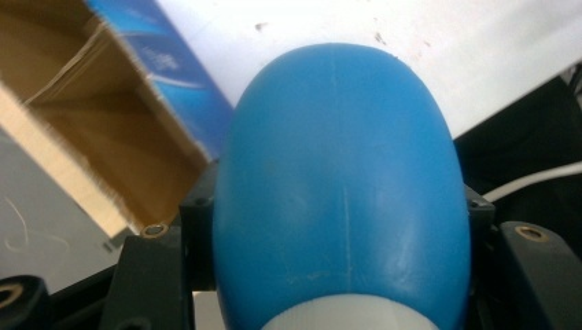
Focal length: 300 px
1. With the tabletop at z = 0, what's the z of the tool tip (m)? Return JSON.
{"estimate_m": 0.284}
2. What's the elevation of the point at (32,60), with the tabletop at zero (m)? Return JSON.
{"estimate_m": 0.118}
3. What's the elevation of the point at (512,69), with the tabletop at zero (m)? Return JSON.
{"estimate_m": 0.000}
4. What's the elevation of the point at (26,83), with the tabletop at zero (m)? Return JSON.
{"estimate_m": 0.144}
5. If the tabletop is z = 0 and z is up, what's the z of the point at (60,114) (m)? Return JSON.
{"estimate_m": 0.142}
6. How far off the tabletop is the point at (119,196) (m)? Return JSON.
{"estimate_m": 0.155}
